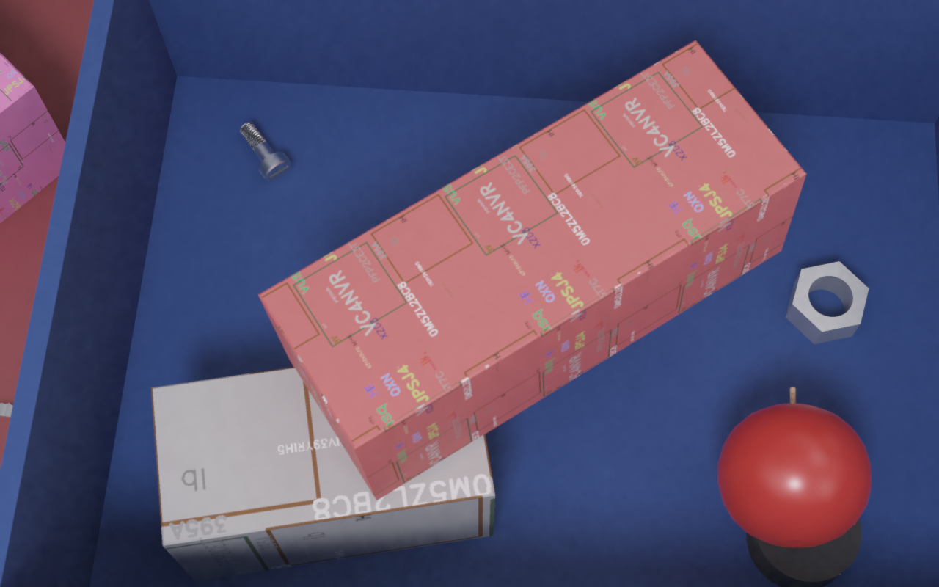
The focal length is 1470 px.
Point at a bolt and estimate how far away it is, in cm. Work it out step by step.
Pixel: (268, 158)
Edge pixels: (243, 125), (282, 176)
Size in the image = √((282 − 243)² + (176 − 125)²) = 64 px
Physical size ≈ 3.3 cm
Depth = focal length × physical size ÷ size in the image = 1470 × 3.3 ÷ 64 = 75.8 cm
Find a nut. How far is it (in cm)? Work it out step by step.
Pixel: (836, 285)
Edge pixels: (817, 343), (837, 262)
Size in the image = √((837 − 817)² + (343 − 262)²) = 83 px
Physical size ≈ 3.9 cm
Depth = focal length × physical size ÷ size in the image = 1470 × 3.9 ÷ 83 = 69.1 cm
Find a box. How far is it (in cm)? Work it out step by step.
Pixel: (535, 266)
Edge pixels: (314, 399), (763, 122)
Size in the image = √((763 − 314)² + (399 − 122)²) = 528 px
Physical size ≈ 20.2 cm
Depth = focal length × physical size ÷ size in the image = 1470 × 20.2 ÷ 528 = 56.2 cm
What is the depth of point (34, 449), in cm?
56.1
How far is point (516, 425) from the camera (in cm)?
67.6
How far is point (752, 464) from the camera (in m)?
0.590
